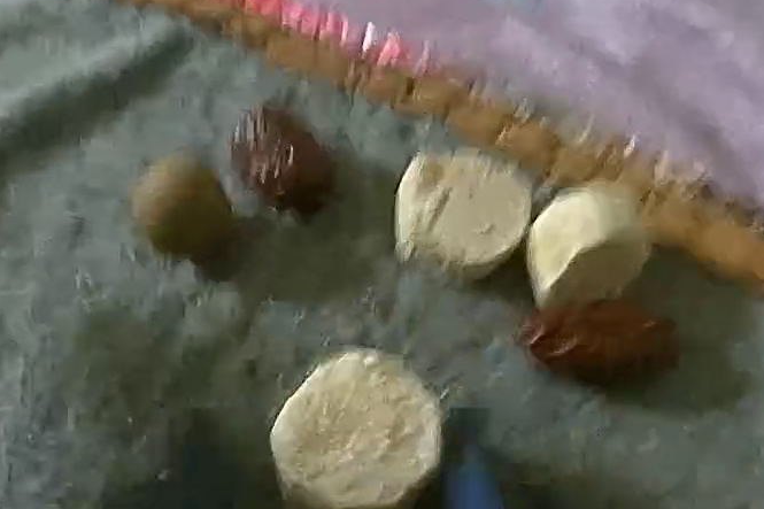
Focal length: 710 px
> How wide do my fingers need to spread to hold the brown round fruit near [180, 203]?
~0.019 metres
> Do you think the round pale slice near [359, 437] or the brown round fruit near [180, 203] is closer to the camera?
the round pale slice
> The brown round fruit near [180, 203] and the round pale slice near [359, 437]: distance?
~0.064 metres
